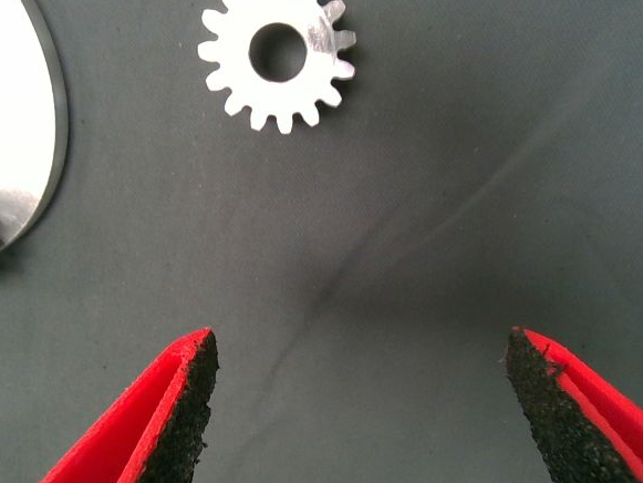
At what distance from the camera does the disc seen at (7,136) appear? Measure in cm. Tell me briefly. Approximately 13.6 centimetres.
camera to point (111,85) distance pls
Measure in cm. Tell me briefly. About 13.6 centimetres.
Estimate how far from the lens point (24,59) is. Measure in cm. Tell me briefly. About 12.8 centimetres from the camera.
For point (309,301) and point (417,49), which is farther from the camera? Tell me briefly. Point (309,301) is farther.
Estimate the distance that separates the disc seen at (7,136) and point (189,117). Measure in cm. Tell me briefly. Just about 5.8 centimetres.
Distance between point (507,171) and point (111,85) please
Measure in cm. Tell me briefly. Around 13.4 centimetres.
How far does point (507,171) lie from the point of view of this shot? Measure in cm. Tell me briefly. Roughly 14.6 centimetres from the viewpoint.
